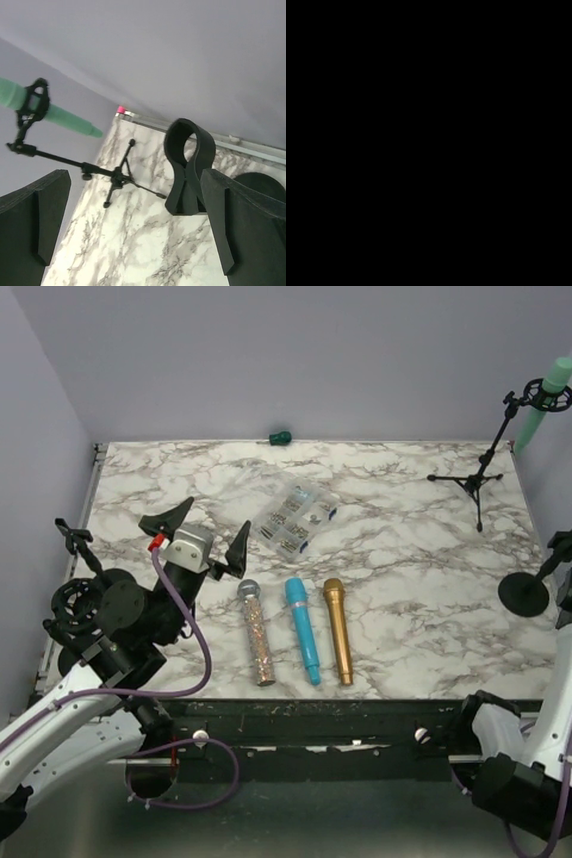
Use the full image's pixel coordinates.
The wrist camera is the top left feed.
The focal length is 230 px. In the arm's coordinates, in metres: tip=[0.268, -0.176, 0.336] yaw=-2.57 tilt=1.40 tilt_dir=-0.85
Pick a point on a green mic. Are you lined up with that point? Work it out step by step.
Green mic: at (65, 117)
Where the gripper would land if it went straight down: (275, 225)
Offset right in the picture ≈ -0.269 m
Offset up in the picture ≈ 0.205 m
Picture right, in the arm's axes = (cos(yaw), sin(yaw)) = (cos(-2.57), sin(-2.57)) = (-0.841, -0.541)
Picture up, in the arm's axes = (-sin(yaw), cos(yaw)) = (0.541, -0.841)
Move = offset right × picture right + offset up × picture up = -0.269 × (-0.841, -0.541) + 0.205 × (0.541, -0.841) = (0.337, -0.027) m
New position = tip + move = (0.268, -0.176) + (0.337, -0.027) = (0.605, -0.203) m
Length of the move = √(0.337² + (-0.027)²) = 0.338 m
Lined up (within 0.02 m)? 0.338 ≥ 0.02, so no
